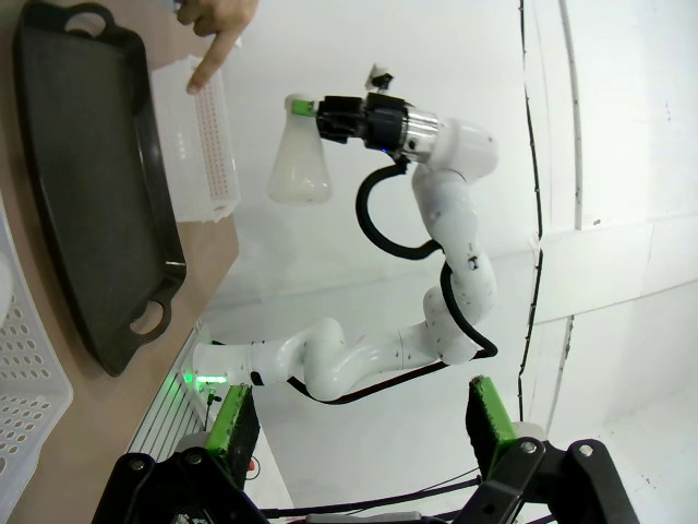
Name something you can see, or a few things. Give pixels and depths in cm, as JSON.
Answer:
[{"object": "held flask", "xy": [297, 168], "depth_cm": 56.9}]

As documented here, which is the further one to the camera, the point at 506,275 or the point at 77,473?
the point at 506,275

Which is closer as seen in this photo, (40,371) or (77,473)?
(40,371)

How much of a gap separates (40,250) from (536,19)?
76.51 inches

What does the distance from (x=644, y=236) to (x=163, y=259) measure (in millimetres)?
2409

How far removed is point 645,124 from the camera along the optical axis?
1.602m

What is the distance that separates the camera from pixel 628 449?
2262 mm

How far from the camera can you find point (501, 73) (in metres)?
1.509

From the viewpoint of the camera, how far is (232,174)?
804 mm

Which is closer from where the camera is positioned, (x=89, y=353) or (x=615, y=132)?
(x=89, y=353)

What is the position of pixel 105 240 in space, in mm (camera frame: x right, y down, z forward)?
(-288, -31, 406)

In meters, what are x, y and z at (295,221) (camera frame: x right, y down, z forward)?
(-0.252, -0.216, 1.829)

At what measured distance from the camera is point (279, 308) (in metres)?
2.036

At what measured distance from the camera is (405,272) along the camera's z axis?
76.89 inches

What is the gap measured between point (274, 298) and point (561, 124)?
167.2 centimetres

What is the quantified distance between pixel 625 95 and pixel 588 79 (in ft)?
0.874

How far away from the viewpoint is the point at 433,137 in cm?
59.8

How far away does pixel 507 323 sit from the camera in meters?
2.036
